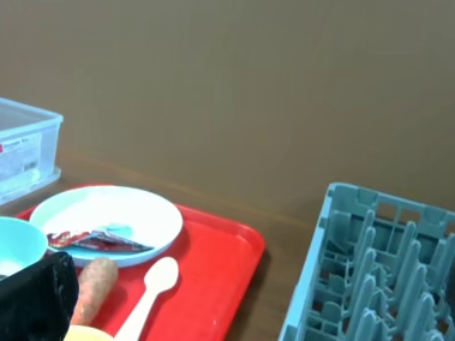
* **the red tray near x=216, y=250 offset from the fingertips along pointing direction (cm):** 33.3
* **L/R of the red tray w.r.t. gripper:** left
